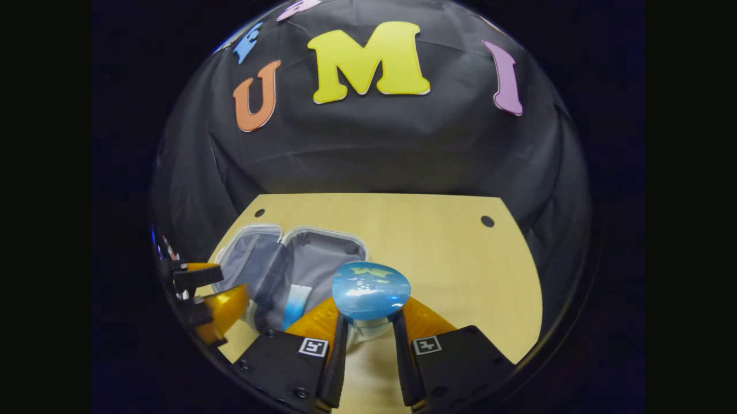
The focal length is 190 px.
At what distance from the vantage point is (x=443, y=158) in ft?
1.89

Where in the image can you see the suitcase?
[319,241]

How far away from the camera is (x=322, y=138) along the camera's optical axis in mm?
575

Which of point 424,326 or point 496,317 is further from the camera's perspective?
point 496,317

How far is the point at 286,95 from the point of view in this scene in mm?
459

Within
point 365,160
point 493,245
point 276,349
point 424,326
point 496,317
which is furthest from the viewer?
point 365,160

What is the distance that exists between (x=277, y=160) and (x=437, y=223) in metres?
0.66

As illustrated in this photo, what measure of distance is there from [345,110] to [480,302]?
704 mm

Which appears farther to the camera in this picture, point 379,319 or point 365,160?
point 365,160

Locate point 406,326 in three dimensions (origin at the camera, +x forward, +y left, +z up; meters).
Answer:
(0.088, -0.023, -0.064)

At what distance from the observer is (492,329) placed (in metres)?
0.26

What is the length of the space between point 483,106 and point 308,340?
2.379 feet

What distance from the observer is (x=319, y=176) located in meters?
0.70

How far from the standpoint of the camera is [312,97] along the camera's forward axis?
45.3cm

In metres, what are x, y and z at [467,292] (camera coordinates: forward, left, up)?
(0.345, -0.223, -0.168)

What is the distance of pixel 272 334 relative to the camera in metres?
0.07

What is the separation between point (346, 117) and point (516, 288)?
28.80 inches

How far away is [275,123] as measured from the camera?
556mm
